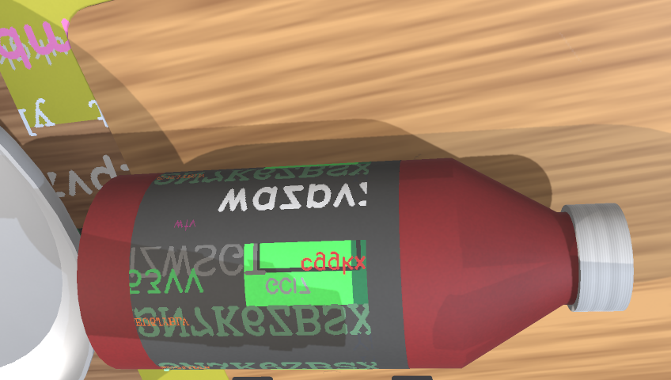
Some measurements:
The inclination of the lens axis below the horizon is 58 degrees.
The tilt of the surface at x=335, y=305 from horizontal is 19 degrees.
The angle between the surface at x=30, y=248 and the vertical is 90 degrees.
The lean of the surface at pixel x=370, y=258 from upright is 51 degrees.
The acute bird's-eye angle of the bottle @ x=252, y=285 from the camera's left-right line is 7 degrees.
